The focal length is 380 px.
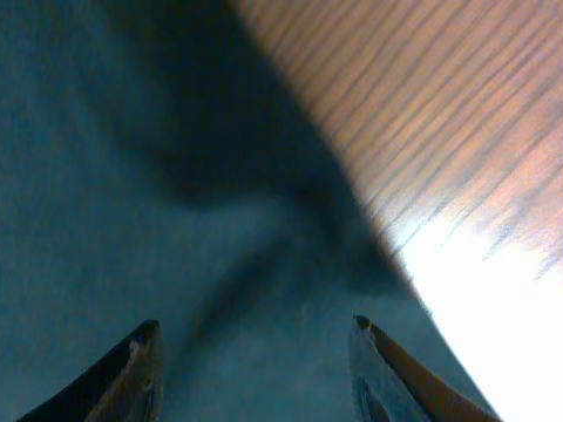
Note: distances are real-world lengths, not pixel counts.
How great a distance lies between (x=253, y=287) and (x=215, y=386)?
0.162ft

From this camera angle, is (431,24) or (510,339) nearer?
(431,24)

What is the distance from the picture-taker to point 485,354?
0.14 metres

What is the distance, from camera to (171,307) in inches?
5.83

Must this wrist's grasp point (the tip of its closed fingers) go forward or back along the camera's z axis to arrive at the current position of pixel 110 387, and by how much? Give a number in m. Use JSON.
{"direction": "back", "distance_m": 0.031}

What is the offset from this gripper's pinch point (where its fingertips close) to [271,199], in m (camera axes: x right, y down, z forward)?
(0.004, -0.038, 0.037)

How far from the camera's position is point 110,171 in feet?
0.45

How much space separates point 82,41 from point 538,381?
195 millimetres

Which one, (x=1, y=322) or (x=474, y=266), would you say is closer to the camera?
(x=474, y=266)

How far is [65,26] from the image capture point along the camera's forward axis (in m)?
0.12

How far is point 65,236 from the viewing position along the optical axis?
0.476 feet

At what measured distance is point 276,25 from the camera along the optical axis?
0.12 m

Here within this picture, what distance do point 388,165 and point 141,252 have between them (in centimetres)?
9.5

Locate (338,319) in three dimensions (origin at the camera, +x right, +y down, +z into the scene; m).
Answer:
(0.020, 0.039, 0.140)

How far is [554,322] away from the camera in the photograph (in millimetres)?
131

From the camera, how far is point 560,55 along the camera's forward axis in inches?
4.35

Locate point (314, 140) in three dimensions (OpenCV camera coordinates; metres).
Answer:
(0.011, -0.023, 0.124)

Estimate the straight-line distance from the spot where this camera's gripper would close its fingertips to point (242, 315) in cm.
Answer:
5.2

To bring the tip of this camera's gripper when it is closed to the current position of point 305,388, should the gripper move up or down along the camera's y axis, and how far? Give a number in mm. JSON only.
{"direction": "down", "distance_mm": 35}

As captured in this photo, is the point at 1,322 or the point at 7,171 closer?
the point at 7,171

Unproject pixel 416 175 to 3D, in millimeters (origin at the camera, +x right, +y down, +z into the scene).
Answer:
(43, -11, 124)

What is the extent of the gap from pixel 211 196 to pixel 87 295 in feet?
0.23

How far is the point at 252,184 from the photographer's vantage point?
0.13 meters

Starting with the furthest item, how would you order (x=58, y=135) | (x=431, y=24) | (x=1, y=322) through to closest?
(x=1, y=322), (x=58, y=135), (x=431, y=24)

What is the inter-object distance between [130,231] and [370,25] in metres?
0.11

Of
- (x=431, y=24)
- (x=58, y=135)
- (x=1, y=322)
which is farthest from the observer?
(x=1, y=322)
